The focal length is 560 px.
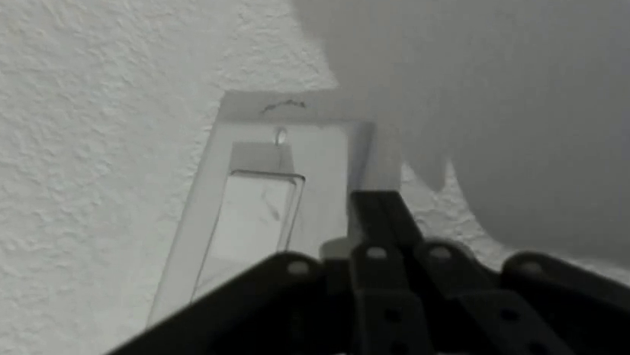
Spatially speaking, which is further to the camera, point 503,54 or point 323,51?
point 323,51

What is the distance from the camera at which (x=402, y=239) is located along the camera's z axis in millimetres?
139

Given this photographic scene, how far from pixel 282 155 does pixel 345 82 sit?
3.7 cm

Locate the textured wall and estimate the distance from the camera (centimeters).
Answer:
(8, 143), 17.6 centimeters

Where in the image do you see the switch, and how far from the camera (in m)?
(246, 227), 0.201 m

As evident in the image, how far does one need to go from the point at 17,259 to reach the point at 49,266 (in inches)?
0.50

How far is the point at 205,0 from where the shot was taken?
247 mm

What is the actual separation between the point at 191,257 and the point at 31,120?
74 mm

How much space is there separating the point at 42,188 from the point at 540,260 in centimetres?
15.6

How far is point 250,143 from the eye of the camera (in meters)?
0.220

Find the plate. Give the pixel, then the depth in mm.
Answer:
(323, 185), 196 mm

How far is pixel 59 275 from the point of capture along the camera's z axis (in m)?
0.195

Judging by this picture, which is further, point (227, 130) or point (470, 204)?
point (227, 130)

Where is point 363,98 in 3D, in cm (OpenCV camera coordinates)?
(1.7, -2.9, 20.6)

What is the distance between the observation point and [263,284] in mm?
113

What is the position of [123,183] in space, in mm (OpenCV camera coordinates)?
(-76, 2, 216)

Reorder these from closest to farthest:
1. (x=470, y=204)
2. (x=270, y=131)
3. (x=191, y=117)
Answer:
(x=470, y=204) < (x=270, y=131) < (x=191, y=117)

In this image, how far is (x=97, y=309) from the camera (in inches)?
8.24

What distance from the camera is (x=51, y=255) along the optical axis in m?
0.192

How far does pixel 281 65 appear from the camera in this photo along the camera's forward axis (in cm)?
23.3
